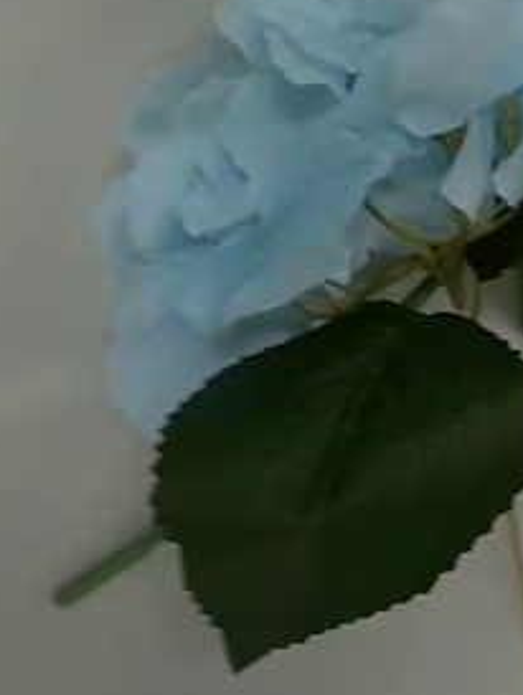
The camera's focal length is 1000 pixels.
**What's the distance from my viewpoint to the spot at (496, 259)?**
about 26.9 centimeters

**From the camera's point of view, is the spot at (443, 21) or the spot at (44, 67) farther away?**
the spot at (44, 67)

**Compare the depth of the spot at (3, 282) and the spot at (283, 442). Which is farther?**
the spot at (3, 282)

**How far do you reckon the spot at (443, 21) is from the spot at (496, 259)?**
about 8.1 centimeters

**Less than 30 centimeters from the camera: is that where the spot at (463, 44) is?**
yes

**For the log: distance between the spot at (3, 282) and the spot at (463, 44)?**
about 13.7 centimeters

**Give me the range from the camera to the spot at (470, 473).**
about 23.0 centimeters

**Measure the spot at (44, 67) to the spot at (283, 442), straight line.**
about 11.8 centimeters

